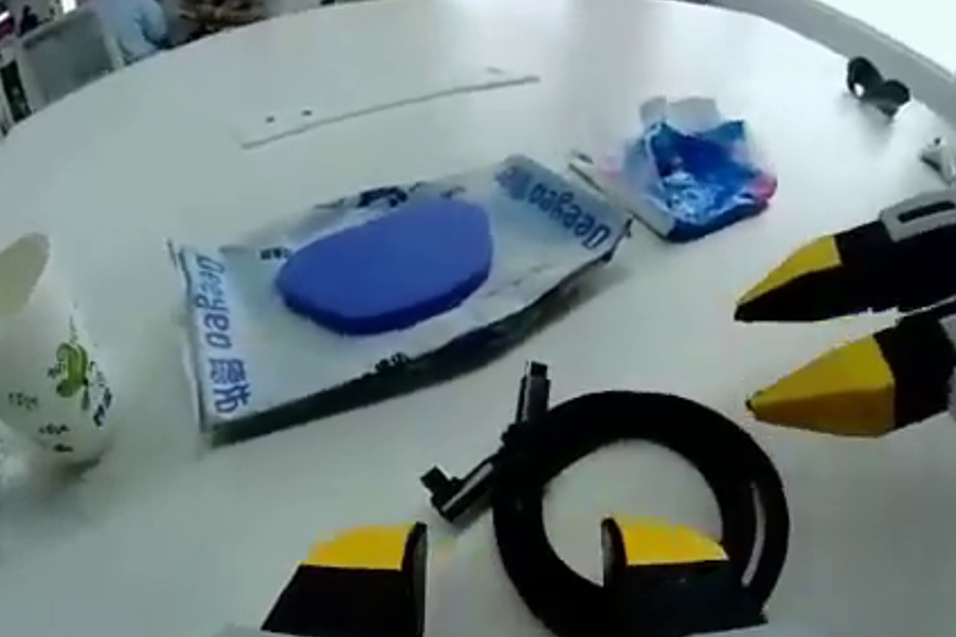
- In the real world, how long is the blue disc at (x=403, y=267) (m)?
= 0.102
